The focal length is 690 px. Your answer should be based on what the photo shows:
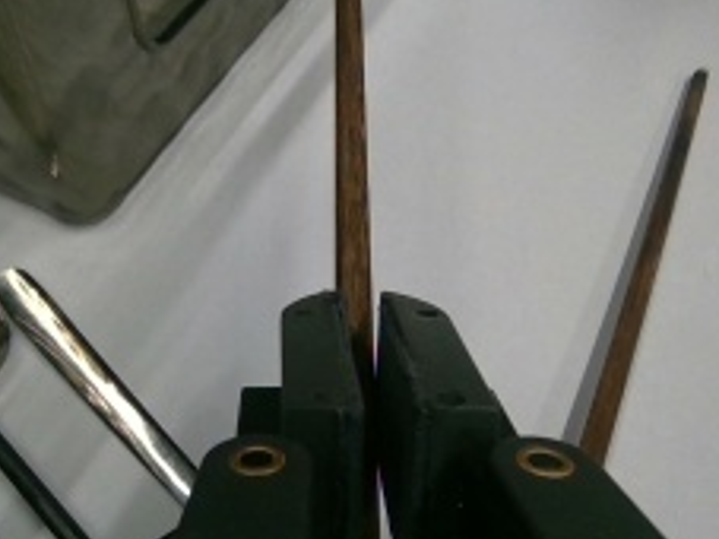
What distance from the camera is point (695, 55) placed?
23.3 cm

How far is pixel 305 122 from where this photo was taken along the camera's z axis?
0.671 ft

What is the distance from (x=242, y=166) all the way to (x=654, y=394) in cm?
12.0

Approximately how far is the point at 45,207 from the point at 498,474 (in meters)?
0.147

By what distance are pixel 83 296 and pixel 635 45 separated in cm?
18.8

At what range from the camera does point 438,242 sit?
0.184 metres

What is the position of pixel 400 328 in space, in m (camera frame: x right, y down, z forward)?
(0.005, 0.008, 0.094)

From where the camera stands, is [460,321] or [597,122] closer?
[460,321]

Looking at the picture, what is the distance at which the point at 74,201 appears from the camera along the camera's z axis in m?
0.169

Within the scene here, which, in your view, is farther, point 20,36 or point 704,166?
point 704,166

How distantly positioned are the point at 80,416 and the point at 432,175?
0.369 ft

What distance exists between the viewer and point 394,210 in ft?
0.619

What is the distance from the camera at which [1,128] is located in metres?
0.151

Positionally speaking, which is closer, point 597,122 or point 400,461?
point 400,461

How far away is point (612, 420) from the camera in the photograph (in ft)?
0.520

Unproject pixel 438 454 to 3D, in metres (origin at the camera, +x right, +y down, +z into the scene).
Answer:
(0.009, 0.021, 0.077)

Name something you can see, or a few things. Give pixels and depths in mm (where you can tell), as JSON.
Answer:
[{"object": "reddish-brown wood-grain chopstick", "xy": [353, 131]}, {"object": "bin", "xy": [68, 55], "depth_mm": 140}]

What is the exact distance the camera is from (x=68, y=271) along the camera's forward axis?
17.0 centimetres
